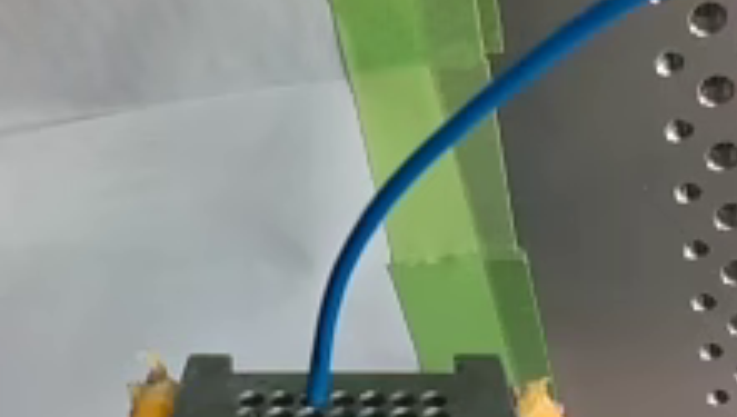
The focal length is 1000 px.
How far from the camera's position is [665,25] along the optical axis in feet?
0.846

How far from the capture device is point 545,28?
0.868 ft

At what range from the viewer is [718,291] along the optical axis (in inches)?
11.88

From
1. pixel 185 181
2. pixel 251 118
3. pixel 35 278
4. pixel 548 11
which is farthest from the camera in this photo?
pixel 35 278

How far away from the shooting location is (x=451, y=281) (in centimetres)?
31.9

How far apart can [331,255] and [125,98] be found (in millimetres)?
81

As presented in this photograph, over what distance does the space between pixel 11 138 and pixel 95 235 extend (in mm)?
43

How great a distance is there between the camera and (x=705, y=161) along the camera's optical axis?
0.910 feet

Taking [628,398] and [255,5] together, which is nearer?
[255,5]

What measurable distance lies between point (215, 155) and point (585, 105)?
113mm

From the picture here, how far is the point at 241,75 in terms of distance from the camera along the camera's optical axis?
294mm

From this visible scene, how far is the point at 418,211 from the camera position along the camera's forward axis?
1.002 ft

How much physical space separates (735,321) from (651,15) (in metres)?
0.106

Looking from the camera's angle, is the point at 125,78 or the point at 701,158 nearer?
the point at 701,158

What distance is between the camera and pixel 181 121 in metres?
0.310

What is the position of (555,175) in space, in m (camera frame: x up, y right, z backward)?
(0.009, 0.053, -0.289)

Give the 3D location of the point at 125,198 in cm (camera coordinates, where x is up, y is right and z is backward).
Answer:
(0.3, -8.2, -33.5)

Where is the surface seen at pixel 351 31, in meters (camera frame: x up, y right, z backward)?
(0.048, -0.005, -0.276)

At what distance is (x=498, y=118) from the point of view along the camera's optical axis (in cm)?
28.2

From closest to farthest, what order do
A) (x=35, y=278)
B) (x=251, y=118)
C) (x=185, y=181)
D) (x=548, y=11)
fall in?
1. (x=548, y=11)
2. (x=251, y=118)
3. (x=185, y=181)
4. (x=35, y=278)

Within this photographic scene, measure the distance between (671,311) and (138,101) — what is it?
0.176 metres

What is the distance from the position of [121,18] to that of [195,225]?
0.239 ft

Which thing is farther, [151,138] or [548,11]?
[151,138]
